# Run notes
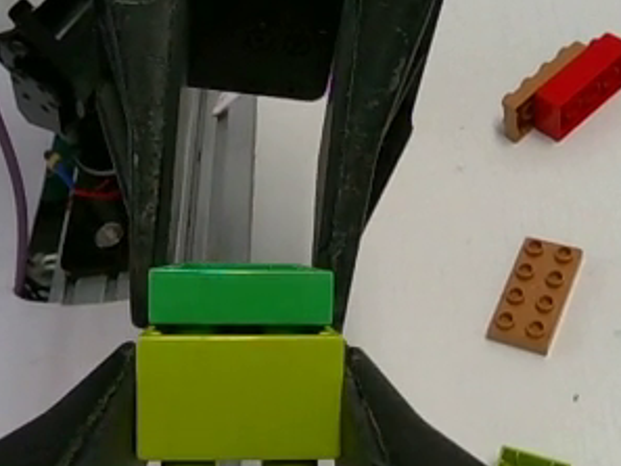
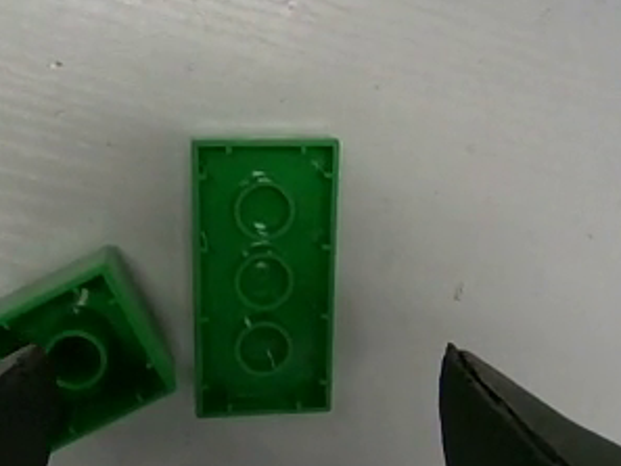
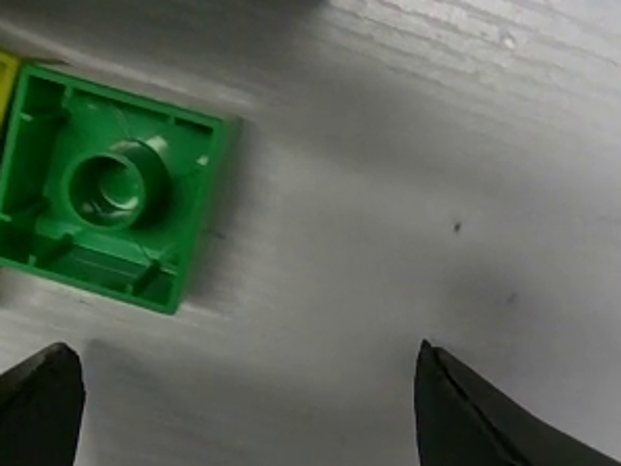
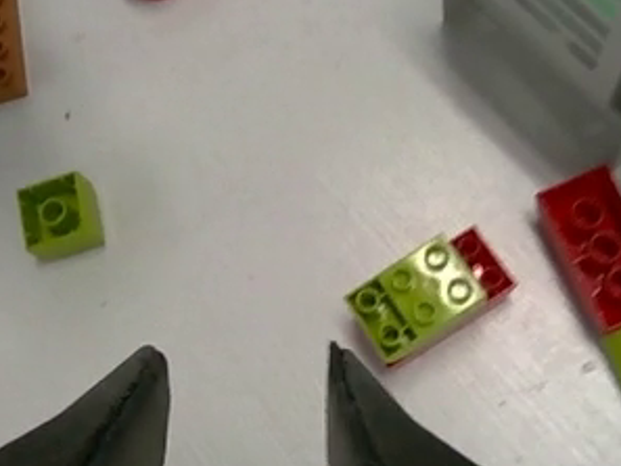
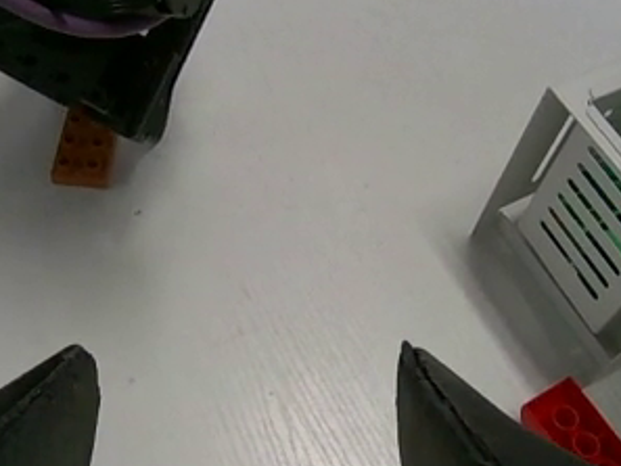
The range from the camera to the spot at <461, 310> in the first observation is 46 centimeters.
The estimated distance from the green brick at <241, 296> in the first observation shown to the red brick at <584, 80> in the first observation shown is 40 centimeters.
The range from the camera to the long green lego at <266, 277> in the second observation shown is 19 centimeters.
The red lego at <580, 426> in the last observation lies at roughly 40 centimeters from the camera.
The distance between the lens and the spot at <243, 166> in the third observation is 15 centimeters.
